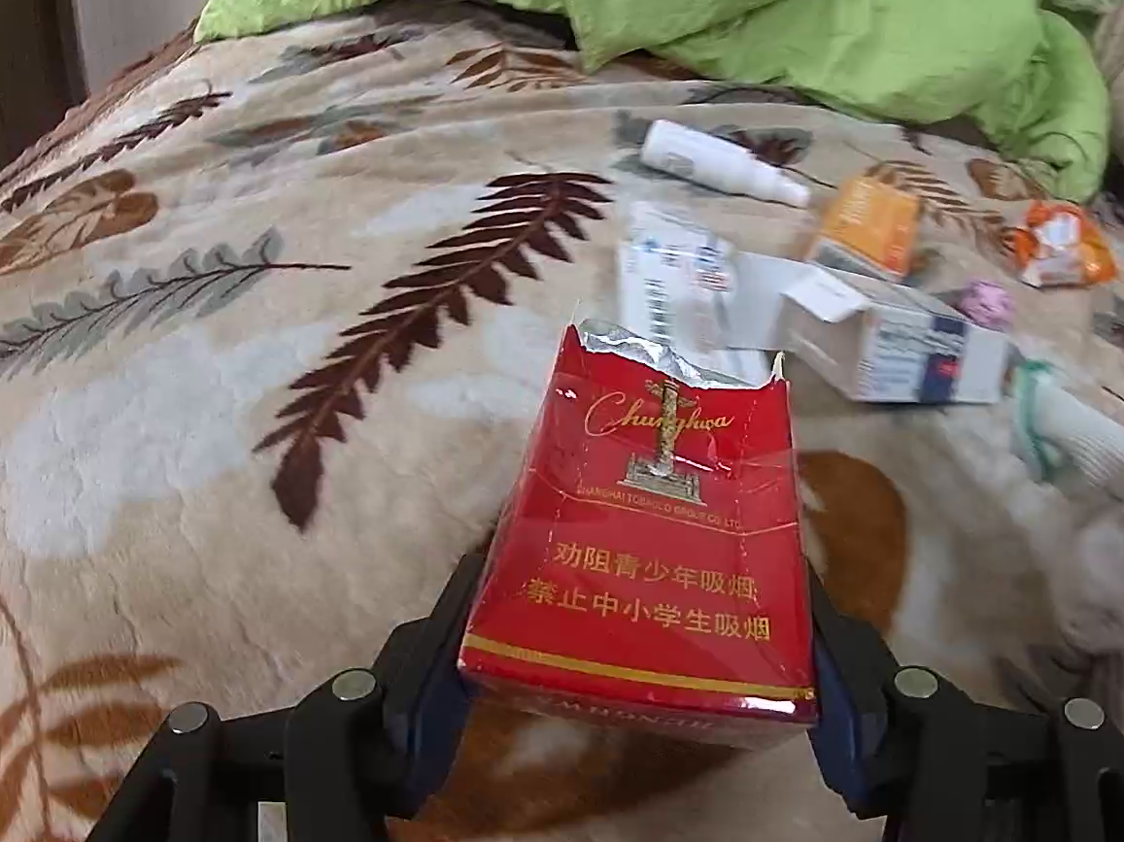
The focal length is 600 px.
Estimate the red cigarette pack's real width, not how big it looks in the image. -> 2.1 inches
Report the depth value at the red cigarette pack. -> 3.6 inches
